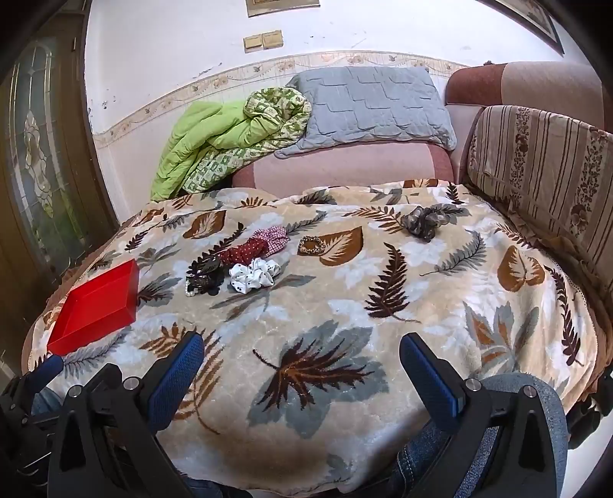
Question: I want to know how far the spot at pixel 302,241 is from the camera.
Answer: 484 millimetres

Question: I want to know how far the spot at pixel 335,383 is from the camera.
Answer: 225 millimetres

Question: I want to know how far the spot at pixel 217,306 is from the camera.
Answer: 363 millimetres

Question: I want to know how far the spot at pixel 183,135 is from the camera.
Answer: 756 millimetres

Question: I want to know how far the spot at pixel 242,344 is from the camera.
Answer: 276 millimetres

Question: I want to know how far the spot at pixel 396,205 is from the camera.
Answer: 605 millimetres

